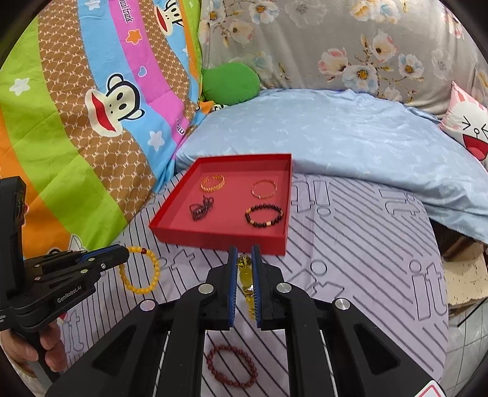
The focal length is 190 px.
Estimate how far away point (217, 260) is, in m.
0.294
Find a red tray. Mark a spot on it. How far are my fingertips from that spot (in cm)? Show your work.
Where the fingertips would meet: at (246, 257), depth ≈ 12.9 cm
Red tray: at (168, 221), depth ≈ 36.8 cm
Ahead = object depth - fingertip depth = 36.8 - 12.9 = 23.9 cm
Right of the fingertips ≈ -15.9 cm
Down from the fingertips ≈ -0.4 cm
Straight-line distance = sqrt(ahead^2 + right^2 + down^2) = sqrt(23.9^2 + (-15.9)^2 + (-0.4)^2) = 28.7 cm
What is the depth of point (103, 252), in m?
0.142
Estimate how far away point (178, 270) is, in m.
0.290
